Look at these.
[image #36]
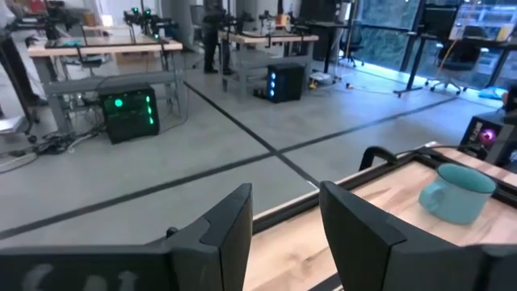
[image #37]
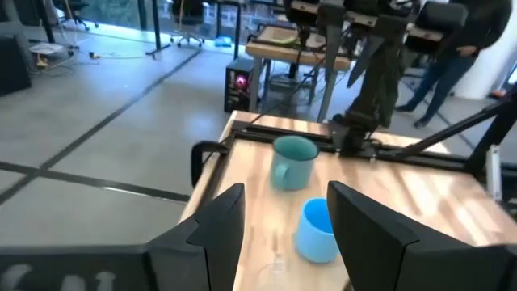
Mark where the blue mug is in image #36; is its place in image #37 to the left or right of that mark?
left
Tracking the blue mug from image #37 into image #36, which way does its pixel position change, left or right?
right
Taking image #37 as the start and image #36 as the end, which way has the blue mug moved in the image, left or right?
right
